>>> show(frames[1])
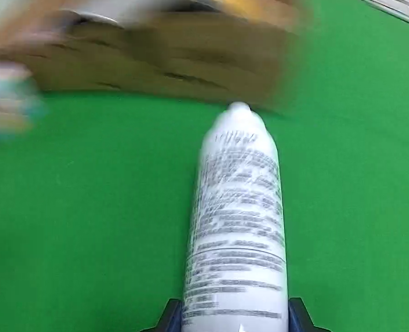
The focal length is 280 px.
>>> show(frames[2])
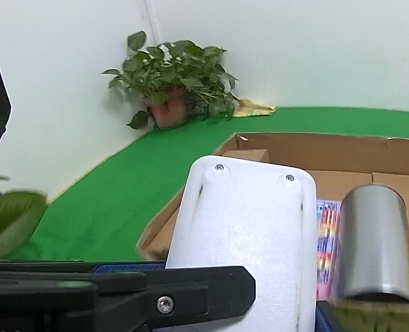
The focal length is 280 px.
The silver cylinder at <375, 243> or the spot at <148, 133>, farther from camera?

spot at <148, 133>

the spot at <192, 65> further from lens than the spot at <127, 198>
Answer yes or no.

Yes

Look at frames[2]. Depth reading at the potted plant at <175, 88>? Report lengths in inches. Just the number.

42.5

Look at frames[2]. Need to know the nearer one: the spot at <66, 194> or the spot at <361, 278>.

spot at <361, 278>

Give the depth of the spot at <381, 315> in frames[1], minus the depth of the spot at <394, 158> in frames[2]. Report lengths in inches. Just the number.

-13.7

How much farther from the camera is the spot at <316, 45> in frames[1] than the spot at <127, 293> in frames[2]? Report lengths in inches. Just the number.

10.5

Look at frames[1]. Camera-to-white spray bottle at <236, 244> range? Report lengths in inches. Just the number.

4.2

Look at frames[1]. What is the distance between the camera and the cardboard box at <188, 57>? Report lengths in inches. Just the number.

8.5

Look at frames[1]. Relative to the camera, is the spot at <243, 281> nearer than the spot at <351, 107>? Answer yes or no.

Yes

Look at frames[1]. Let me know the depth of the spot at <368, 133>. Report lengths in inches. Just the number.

8.4

